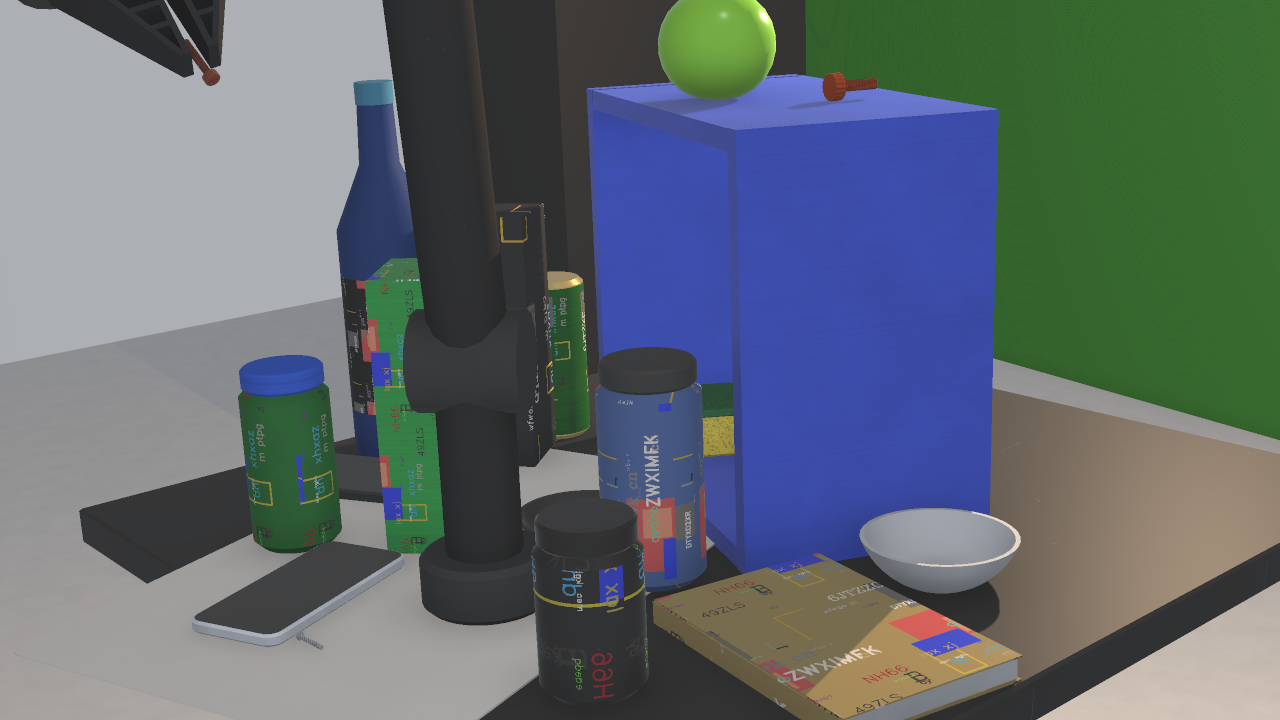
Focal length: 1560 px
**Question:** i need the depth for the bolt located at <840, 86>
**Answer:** 107.0 cm.

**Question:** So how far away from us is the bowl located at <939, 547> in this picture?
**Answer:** 102.8 cm.

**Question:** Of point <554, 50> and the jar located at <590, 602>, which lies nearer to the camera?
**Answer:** The jar located at <590, 602>.

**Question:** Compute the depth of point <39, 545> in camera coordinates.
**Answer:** 364.3 cm.

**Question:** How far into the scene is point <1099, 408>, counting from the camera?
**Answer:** 435.3 cm.

